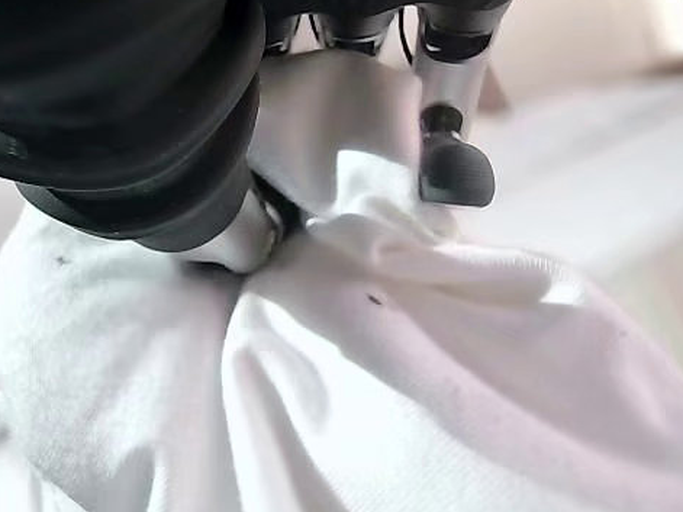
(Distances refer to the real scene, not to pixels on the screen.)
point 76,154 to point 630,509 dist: 118 millimetres
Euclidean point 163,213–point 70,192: 16 millimetres
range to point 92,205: 70 millimetres
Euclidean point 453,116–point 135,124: 82 millimetres
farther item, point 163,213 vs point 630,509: point 630,509
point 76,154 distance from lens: 63 millimetres
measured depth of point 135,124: 62 millimetres
